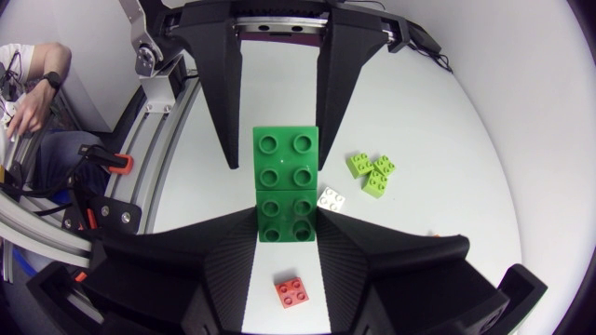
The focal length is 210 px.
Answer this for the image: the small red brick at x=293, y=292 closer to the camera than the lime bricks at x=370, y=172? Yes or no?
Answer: Yes.
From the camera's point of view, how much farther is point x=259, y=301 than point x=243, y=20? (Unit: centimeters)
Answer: 11.1
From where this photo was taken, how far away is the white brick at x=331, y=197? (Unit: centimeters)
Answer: 27.9
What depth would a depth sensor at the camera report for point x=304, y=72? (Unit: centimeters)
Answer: 45.0
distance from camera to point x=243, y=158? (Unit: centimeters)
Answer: 31.4
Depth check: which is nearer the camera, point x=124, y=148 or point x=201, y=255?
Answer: point x=201, y=255
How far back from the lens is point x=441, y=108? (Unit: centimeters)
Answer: 48.3
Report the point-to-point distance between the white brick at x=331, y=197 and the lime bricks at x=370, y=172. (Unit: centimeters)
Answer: 8.5
